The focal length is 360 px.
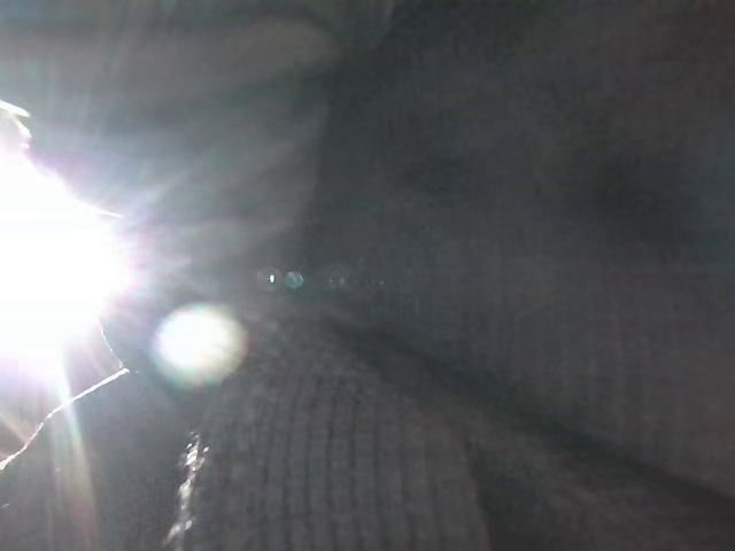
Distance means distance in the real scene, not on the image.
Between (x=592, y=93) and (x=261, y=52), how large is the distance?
2.36 inches

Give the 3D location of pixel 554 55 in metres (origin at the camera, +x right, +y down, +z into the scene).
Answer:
(0.035, -0.041, 0.063)

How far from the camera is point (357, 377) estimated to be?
49 millimetres

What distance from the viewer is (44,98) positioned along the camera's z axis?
0.221 ft

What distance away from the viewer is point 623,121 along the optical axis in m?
0.06

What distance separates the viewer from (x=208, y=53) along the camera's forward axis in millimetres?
66

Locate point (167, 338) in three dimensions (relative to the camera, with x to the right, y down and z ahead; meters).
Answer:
(-0.039, 0.010, 0.076)

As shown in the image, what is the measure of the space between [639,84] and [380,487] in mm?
72

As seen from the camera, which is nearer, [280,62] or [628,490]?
[628,490]

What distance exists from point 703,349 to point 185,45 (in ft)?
0.31

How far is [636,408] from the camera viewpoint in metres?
0.05

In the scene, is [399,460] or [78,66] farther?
[78,66]

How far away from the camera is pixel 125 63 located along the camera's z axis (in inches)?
2.56

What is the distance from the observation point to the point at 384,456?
1.55 inches

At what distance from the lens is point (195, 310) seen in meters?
0.07

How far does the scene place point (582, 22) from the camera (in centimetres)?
6.1

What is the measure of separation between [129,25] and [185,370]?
0.06 metres

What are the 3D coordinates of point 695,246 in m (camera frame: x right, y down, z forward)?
(0.051, -0.007, 0.053)

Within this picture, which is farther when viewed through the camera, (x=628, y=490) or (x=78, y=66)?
(x=78, y=66)

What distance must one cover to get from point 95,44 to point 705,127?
3.93 inches
